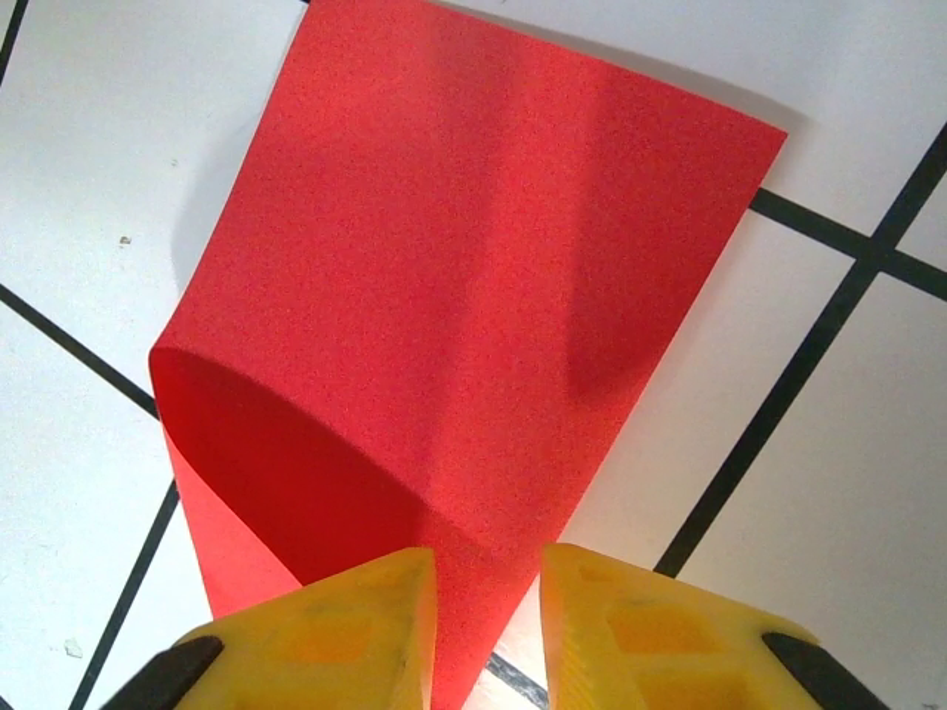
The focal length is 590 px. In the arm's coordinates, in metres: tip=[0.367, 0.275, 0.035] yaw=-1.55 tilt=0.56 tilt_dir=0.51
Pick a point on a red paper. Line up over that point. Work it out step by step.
Red paper: pixel (478, 221)
Going straight down, the gripper lands at: (513, 544)
Gap right in the image ~ -0.005 m
Gap up in the image ~ 0.061 m
Image right, in the arm's axes = (cos(yaw), sin(yaw)) = (cos(-1.55), sin(-1.55)) = (0.021, -1.000)
Image up, in the arm's axes = (-sin(yaw), cos(yaw)) = (1.000, 0.021)
Move = gap right * image right + gap up * image up = -0.005 * (0.021, -1.000) + 0.061 * (1.000, 0.021) = (0.061, 0.006) m
Goal = tip + move = (0.367, 0.275) + (0.061, 0.006) = (0.428, 0.281) m
Distance to move = sqrt(0.061**2 + 0.006**2) = 0.061 m
Lined up already (within 0.02 m)? 0.061 >= 0.02, so no
